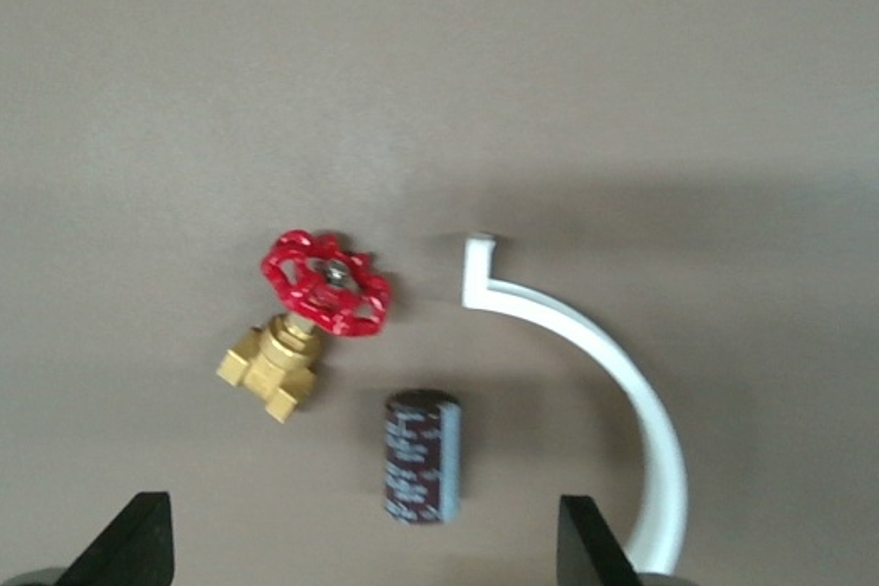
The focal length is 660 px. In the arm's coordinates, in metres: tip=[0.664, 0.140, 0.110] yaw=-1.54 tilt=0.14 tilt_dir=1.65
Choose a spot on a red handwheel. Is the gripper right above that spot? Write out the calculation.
Red handwheel: pixel (310, 311)
Spot straight below the gripper: (410, 426)
Error right in the image ≈ -0.031 m
Error up in the image ≈ 0.046 m
Image right, in the arm's axes = (cos(yaw), sin(yaw)) = (cos(-1.54), sin(-1.54)) = (0.031, -1.000)
Image up, in the arm's axes = (-sin(yaw), cos(yaw)) = (1.000, 0.031)
Move = error right · image right + error up · image up = -0.031 · (0.031, -1.000) + 0.046 · (1.000, 0.031) = (0.045, 0.032) m
Target = tip + move = (0.664, 0.140) + (0.045, 0.032) = (0.709, 0.172) m
Distance to move = √(0.045² + 0.032²) = 0.055 m
Lined up (within 0.02 m)? 0.055 ≥ 0.02, so no
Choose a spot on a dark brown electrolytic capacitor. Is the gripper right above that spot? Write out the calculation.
Dark brown electrolytic capacitor: pixel (421, 455)
Spot straight below the gripper: (410, 426)
Error right in the image ≈ 0.004 m
Error up in the image ≈ -0.011 m
Image right, in the arm's axes = (cos(yaw), sin(yaw)) = (cos(-1.54), sin(-1.54)) = (0.031, -1.000)
Image up, in the arm's axes = (-sin(yaw), cos(yaw)) = (1.000, 0.031)
Move = error right · image right + error up · image up = 0.004 · (0.031, -1.000) + (-0.011) · (1.000, 0.031) = (-0.011, -0.004) m
Target = tip + move = (0.664, 0.140) + (-0.011, -0.004) = (0.653, 0.136) m
Distance to move = √((-0.011)² + (-0.004)²) = 0.012 m
Lined up (within 0.02 m)? 0.012 < 0.02, so yes
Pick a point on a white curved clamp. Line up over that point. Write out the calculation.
White curved clamp: pixel (656, 429)
Spot straight below the gripper: (410, 426)
Error right in the image ≈ 0.091 m
Error up in the image ≈ -0.002 m
Image right, in the arm's axes = (cos(yaw), sin(yaw)) = (cos(-1.54), sin(-1.54)) = (0.031, -1.000)
Image up, in the arm's axes = (-sin(yaw), cos(yaw)) = (1.000, 0.031)
Move = error right · image right + error up · image up = 0.091 · (0.031, -1.000) + (-0.002) · (1.000, 0.031) = (0.001, -0.091) m
Target = tip + move = (0.664, 0.140) + (0.001, -0.091) = (0.665, 0.049) m
Distance to move = √(0.001² + (-0.091)²) = 0.091 m
Lined up already (within 0.02 m)? 0.091 ≥ 0.02, so no
